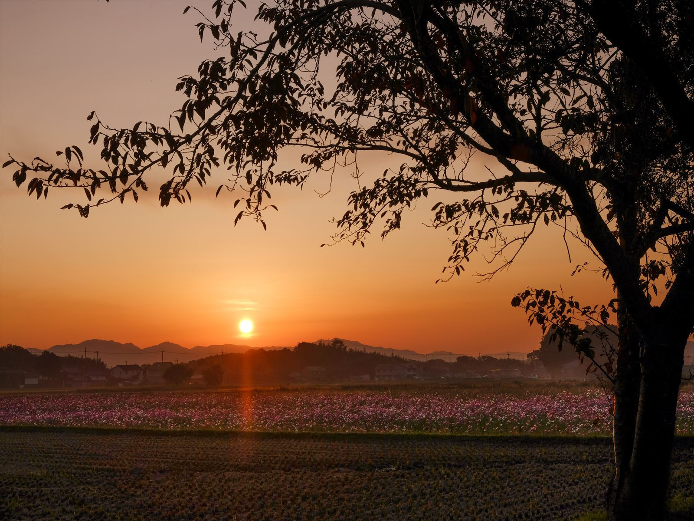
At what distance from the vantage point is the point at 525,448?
18.1 metres

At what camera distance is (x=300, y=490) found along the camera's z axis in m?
13.0

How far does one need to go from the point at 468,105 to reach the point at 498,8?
3407 millimetres

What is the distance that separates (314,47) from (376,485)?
9349mm

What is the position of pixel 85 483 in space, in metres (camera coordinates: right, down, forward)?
(-6.04, 5.16, 14.50)

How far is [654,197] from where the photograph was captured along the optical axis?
8016mm

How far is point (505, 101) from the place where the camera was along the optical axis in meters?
6.25

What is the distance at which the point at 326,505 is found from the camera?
462 inches

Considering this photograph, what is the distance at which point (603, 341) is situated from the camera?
8.12 meters

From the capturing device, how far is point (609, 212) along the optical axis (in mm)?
7227

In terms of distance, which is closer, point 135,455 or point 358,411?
point 135,455

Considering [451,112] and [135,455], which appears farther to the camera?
[135,455]

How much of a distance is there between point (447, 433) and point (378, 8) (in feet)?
56.3

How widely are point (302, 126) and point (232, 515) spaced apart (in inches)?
276

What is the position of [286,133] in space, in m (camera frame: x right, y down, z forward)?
(-0.70, -1.47, 7.23)

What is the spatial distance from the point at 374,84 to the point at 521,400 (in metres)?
26.1

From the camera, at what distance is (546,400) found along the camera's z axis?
29.9 meters

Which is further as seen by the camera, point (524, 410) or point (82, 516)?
point (524, 410)

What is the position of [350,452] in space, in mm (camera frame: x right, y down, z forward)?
(106, 5544, 18125)

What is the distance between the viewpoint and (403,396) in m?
38.1

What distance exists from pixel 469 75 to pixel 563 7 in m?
2.07

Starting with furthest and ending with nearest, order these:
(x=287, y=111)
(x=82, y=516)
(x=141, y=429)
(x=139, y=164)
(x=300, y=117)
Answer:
(x=141, y=429) > (x=82, y=516) > (x=300, y=117) > (x=287, y=111) > (x=139, y=164)

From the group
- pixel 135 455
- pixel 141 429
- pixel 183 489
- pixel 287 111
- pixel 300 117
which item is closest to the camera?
pixel 287 111
